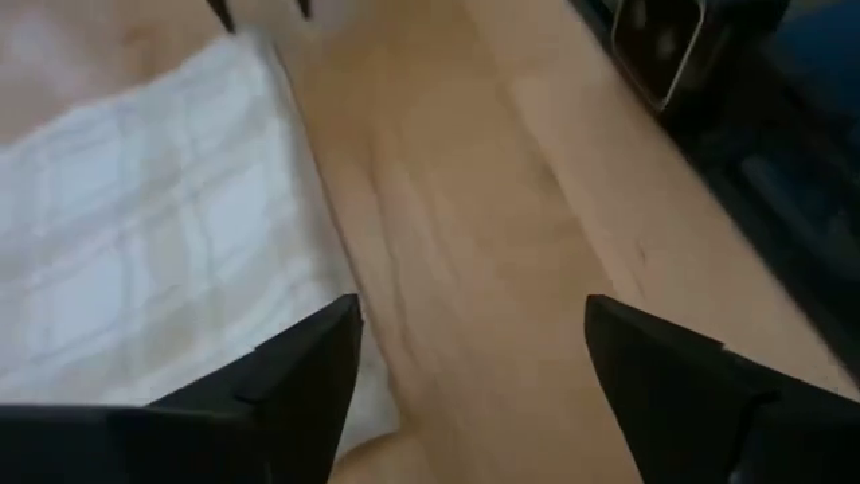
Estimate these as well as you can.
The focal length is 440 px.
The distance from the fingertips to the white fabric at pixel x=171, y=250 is 14.7 cm.
